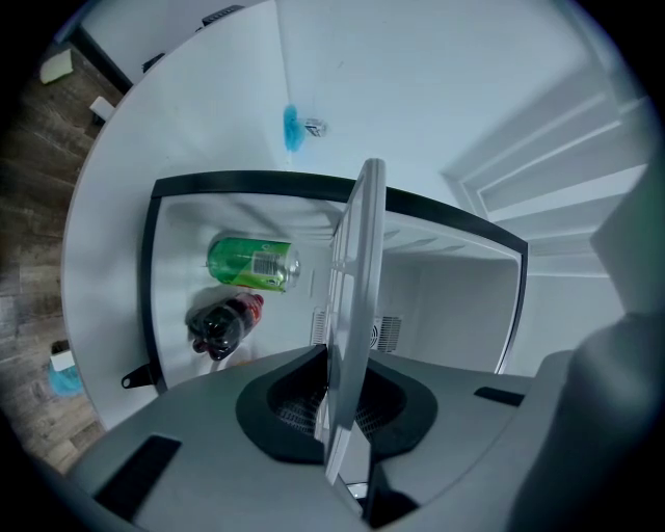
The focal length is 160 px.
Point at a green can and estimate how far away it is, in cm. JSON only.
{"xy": [253, 262], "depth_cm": 16.6}
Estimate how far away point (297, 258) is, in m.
0.189
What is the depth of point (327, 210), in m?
0.119
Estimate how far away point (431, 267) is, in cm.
29.6
